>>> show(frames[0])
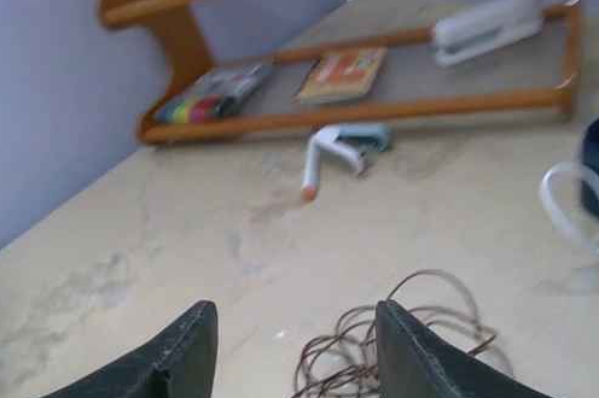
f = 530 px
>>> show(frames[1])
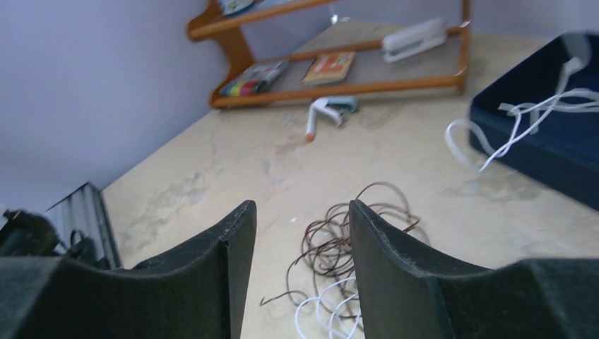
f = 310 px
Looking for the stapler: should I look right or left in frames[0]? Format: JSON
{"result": "right"}
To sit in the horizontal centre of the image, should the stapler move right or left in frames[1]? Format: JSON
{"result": "left"}
